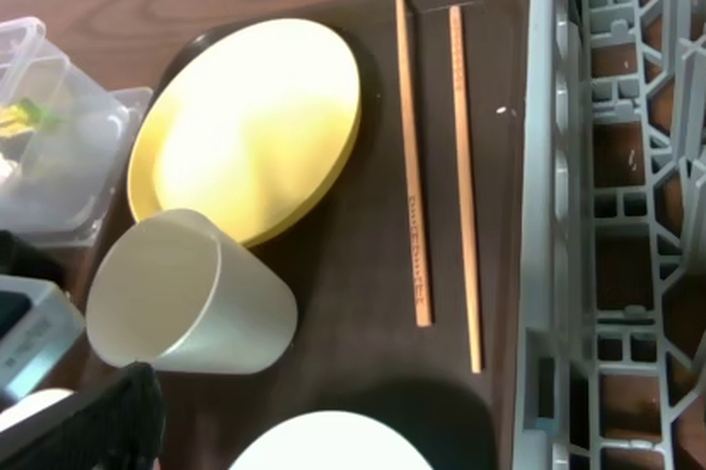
- The gripper needs to line up with the yellow plate at 248,133; what side-to-side move does that take?
- It comes to 12.7 cm left.
- Where along the depth axis is the cup at 173,320, counting from the camera?
- Estimated at 27.1 cm.
- How far must I push the gripper forward so the fingertips line up with the yellow plate at 248,133?
- 30.8 cm more.
